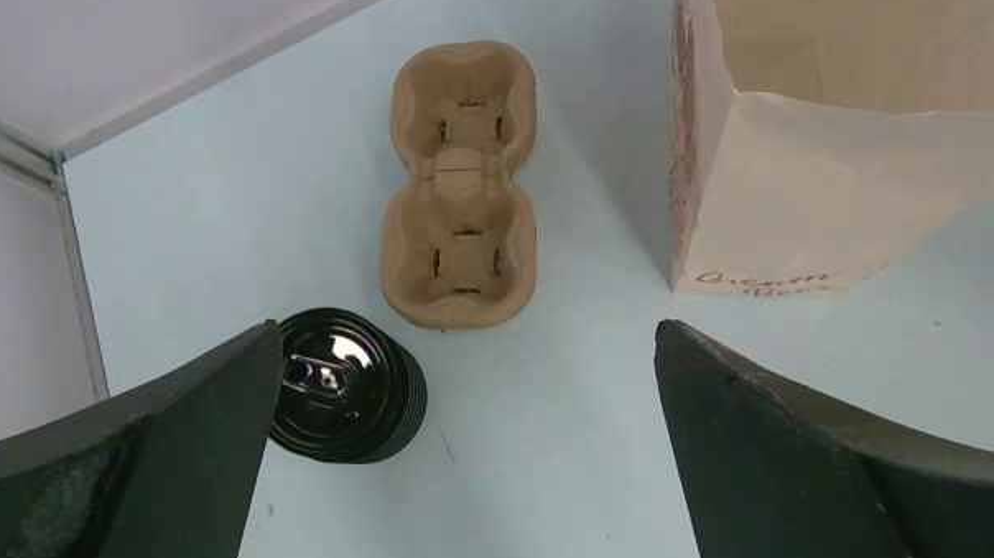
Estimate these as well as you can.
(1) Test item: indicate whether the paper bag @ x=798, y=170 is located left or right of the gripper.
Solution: Right
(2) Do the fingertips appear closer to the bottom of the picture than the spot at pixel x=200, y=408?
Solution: No
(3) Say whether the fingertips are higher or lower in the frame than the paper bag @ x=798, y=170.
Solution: Lower
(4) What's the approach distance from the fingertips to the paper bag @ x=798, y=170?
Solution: 10.6 cm
